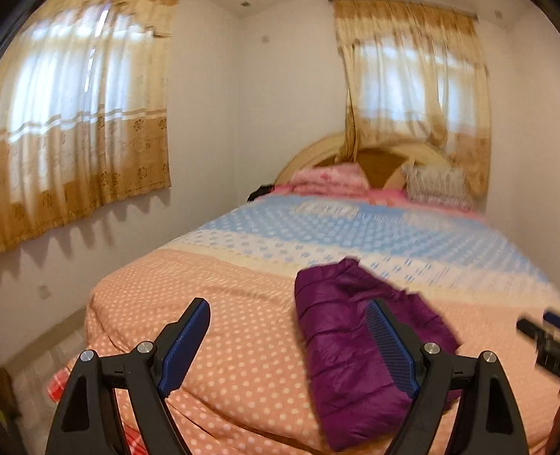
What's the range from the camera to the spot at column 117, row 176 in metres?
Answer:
About 1.177m
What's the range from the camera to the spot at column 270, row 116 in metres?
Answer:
About 2.106m
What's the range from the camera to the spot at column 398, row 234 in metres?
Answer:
About 0.866m
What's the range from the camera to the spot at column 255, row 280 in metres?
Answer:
About 0.582m
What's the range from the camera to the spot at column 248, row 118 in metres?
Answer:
About 2.201m
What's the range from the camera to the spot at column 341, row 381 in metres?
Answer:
About 0.239m
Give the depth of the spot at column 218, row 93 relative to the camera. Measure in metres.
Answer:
About 1.898m
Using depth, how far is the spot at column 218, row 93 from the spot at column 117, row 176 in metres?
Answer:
About 1.288m
